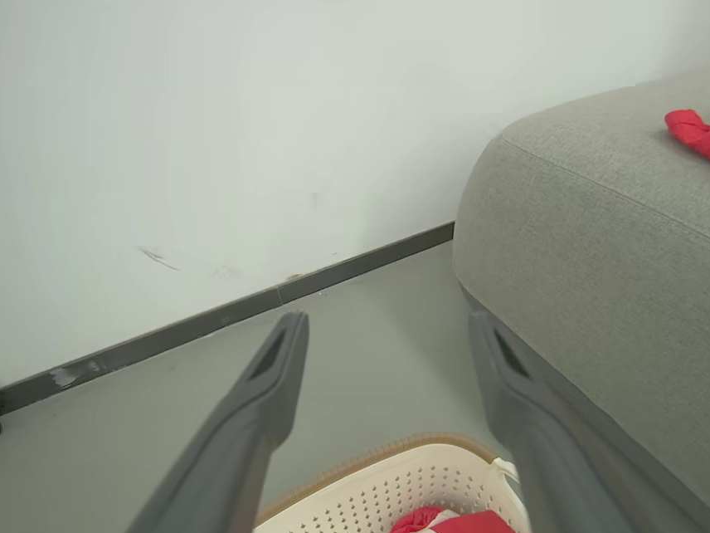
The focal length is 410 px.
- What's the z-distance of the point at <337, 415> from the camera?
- Around 60.7cm.
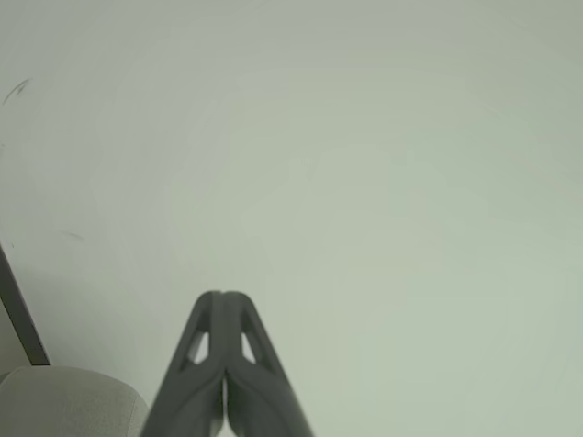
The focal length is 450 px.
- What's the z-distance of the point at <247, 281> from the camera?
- Around 89.1cm.
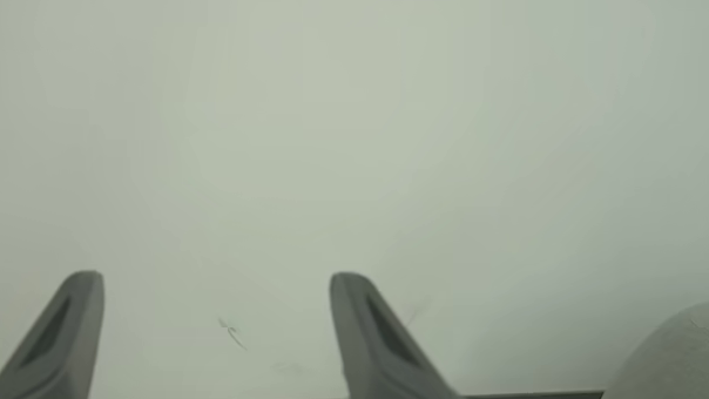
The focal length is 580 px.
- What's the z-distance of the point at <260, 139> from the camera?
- Around 73.4cm.
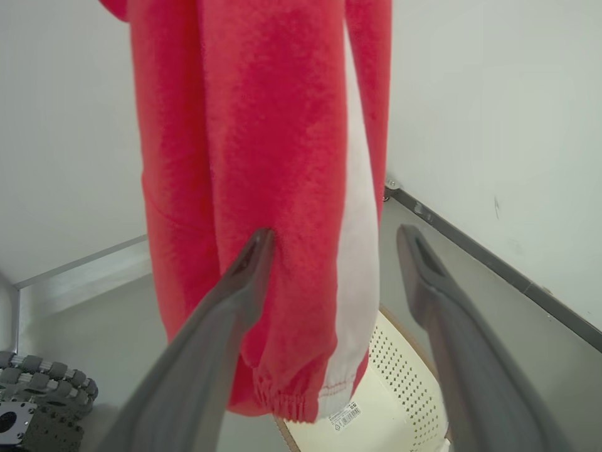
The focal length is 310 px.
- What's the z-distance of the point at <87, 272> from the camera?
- Around 79.5cm.
